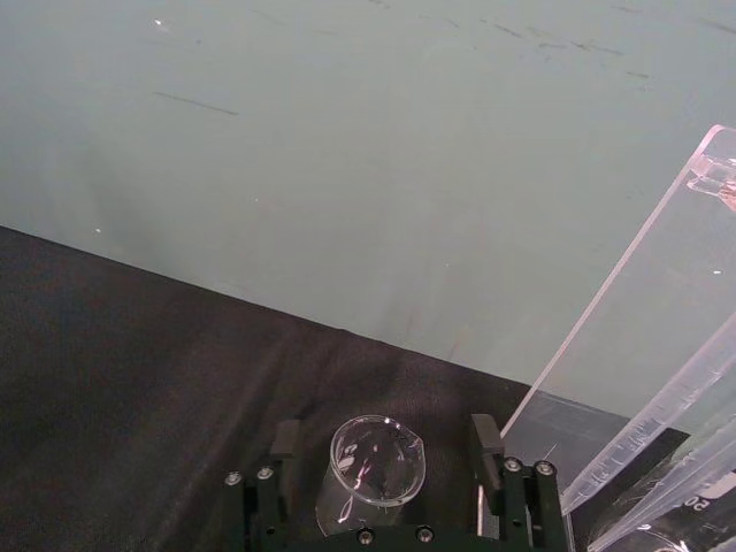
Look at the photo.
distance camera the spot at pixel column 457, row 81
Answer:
531 mm
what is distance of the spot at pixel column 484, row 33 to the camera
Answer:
495 mm
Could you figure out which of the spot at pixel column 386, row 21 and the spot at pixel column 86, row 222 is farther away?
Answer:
the spot at pixel column 86, row 222
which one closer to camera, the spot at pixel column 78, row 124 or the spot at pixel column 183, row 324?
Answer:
the spot at pixel column 183, row 324
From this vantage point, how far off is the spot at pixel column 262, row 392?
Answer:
250 mm
